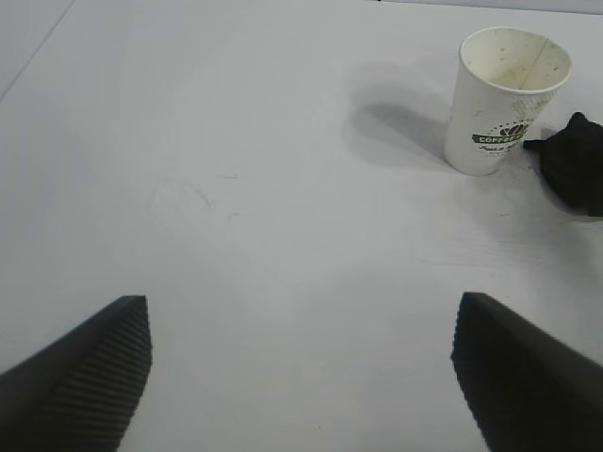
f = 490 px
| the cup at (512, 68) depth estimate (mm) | 448 |
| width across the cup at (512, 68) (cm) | 8 |
